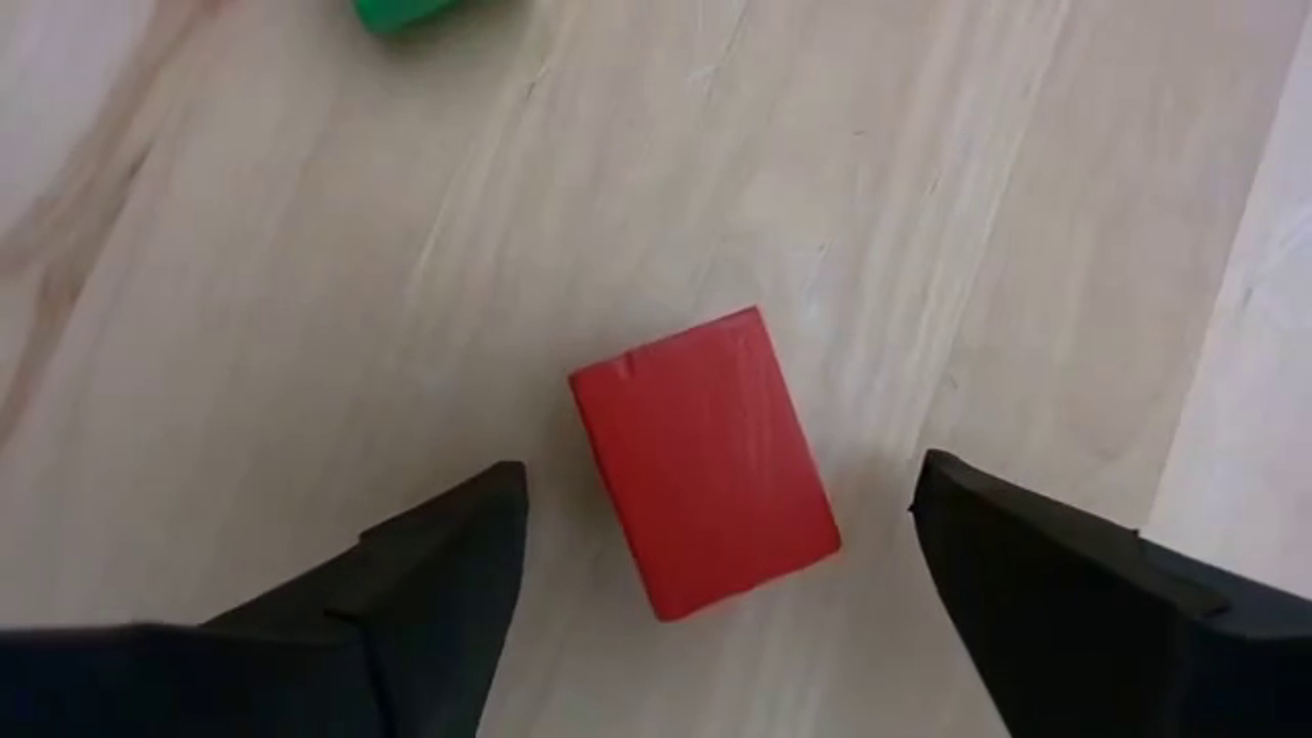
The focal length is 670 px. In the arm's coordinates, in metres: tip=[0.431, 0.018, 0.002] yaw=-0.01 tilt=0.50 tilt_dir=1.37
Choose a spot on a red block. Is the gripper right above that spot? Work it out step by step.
Red block: at (704, 460)
Spot straight below the gripper: (725, 486)
Error right in the picture ~ -0.006 m
Error up in the picture ~ 0.004 m
Picture right, in the arm's axes = (cos(yaw), sin(yaw)) = (cos(-0.01), sin(-0.01)) = (1.000, -0.010)
Picture up, in the arm's axes = (-sin(yaw), cos(yaw)) = (0.010, 1.000)
Move = error right * picture right + error up * picture up = -0.006 * (1.000, -0.010) + 0.004 * (0.010, 1.000) = (-0.006, 0.004) m
Target = tip + move = (0.431, 0.018) + (-0.006, 0.004) = (0.425, 0.022) m
Distance to move = sqrt((-0.006)**2 + 0.004**2) = 0.007 m
Lined up (within 0.02 m)? 0.007 < 0.02, so yes
